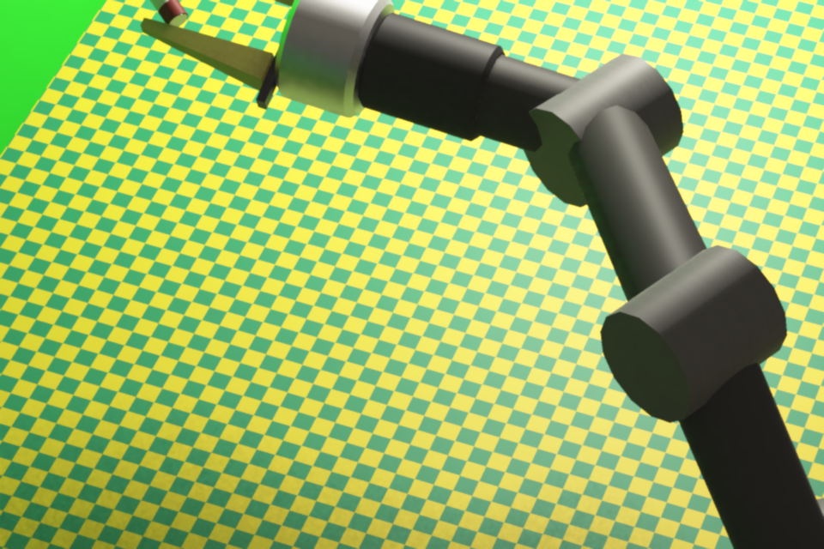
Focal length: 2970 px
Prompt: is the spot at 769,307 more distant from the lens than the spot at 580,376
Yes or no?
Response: no

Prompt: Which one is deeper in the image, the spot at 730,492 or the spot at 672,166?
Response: the spot at 672,166

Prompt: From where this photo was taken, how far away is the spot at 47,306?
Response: 190 cm

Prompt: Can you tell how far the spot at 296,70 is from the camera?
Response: 175 cm

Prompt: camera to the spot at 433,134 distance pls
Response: 201 cm

